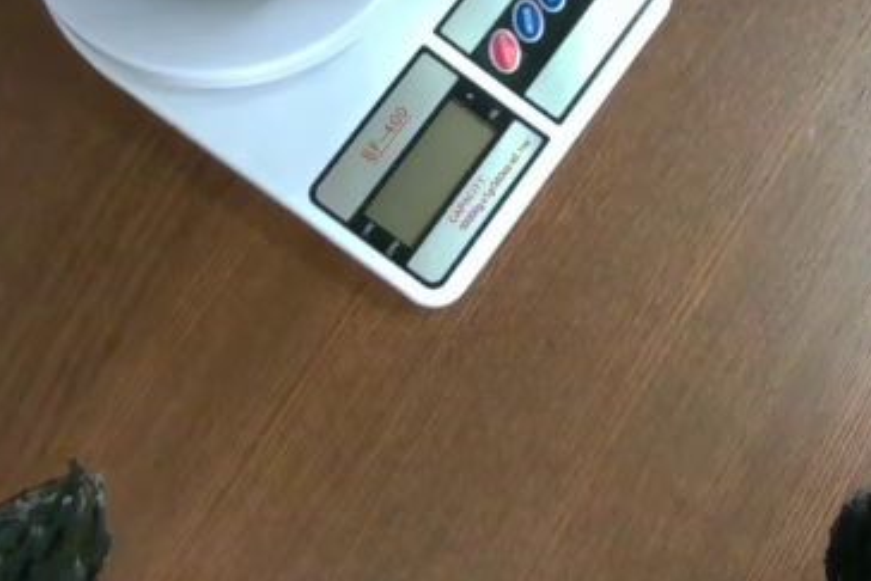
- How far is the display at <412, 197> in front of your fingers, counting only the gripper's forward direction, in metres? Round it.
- 0.18 metres
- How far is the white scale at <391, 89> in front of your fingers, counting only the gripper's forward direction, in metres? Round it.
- 0.20 metres
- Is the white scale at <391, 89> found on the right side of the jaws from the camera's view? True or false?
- false
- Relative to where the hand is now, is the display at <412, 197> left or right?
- left
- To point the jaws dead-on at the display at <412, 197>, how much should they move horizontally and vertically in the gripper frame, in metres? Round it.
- 0.02 metres to the left and 0.03 metres down
